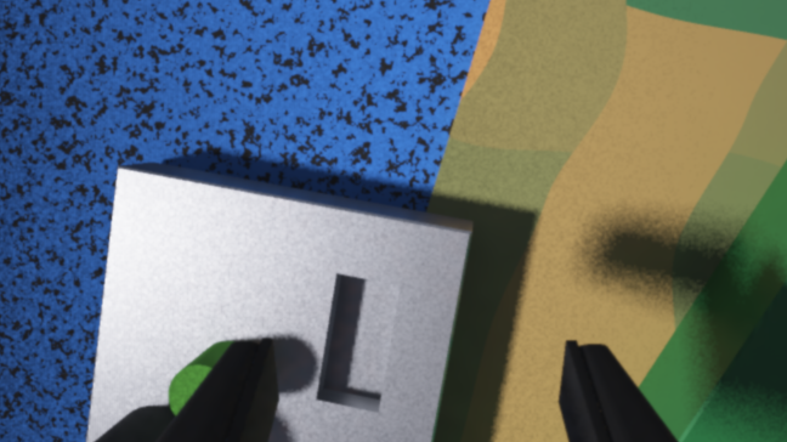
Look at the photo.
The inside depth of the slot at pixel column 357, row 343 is 6 mm.
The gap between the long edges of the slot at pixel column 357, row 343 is 13 mm.
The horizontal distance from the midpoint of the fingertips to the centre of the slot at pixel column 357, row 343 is 19 mm.
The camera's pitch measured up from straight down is 11°.
